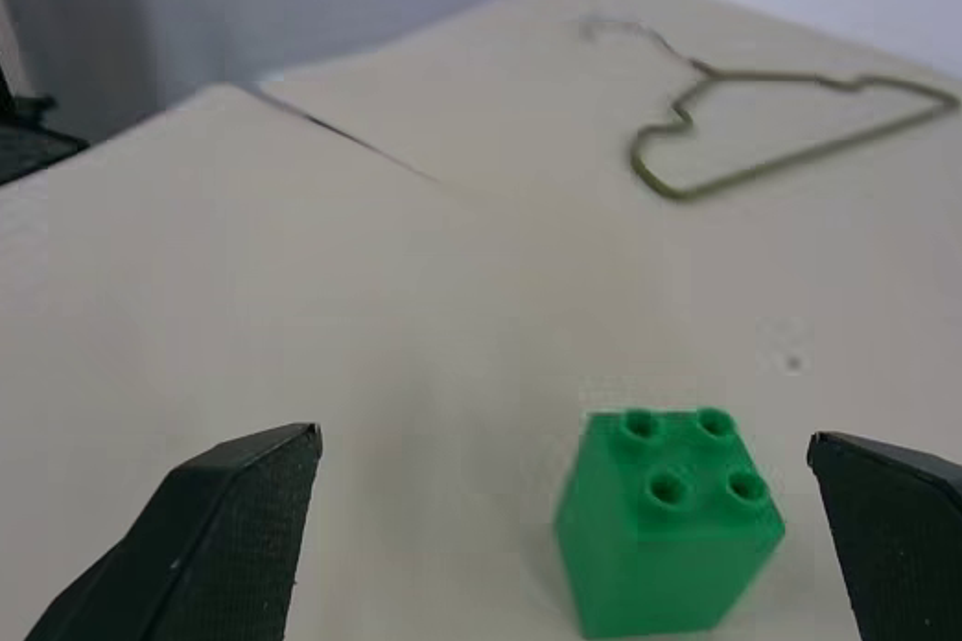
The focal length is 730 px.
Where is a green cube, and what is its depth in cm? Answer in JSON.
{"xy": [668, 522], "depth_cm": 13.5}
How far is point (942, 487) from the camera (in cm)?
7.7
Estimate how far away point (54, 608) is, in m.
0.06
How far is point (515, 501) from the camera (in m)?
0.18
